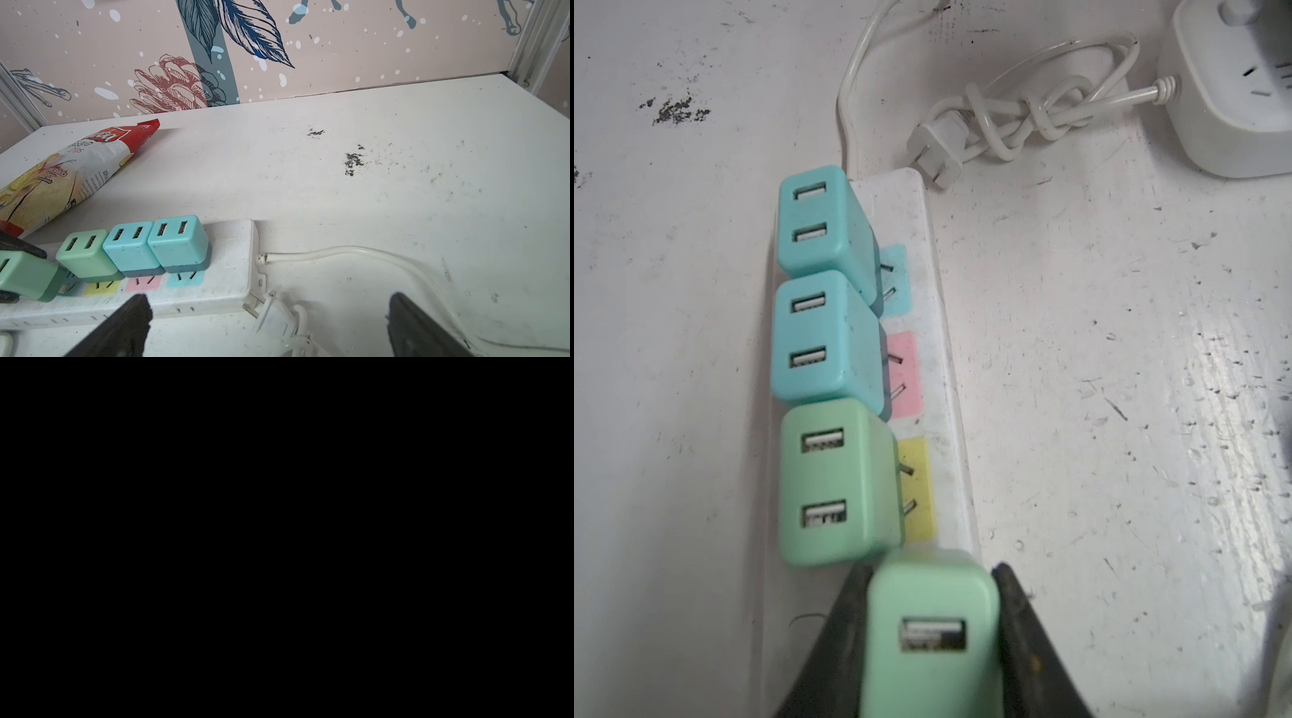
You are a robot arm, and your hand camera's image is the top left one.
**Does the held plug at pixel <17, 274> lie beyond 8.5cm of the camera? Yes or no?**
Yes

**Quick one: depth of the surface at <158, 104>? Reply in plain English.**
Relative to the camera, the surface at <158, 104> sits at a depth of 61.1cm.

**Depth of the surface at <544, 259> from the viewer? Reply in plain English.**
The estimated depth of the surface at <544, 259> from the camera is 22.4cm.

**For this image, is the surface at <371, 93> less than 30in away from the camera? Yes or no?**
Yes

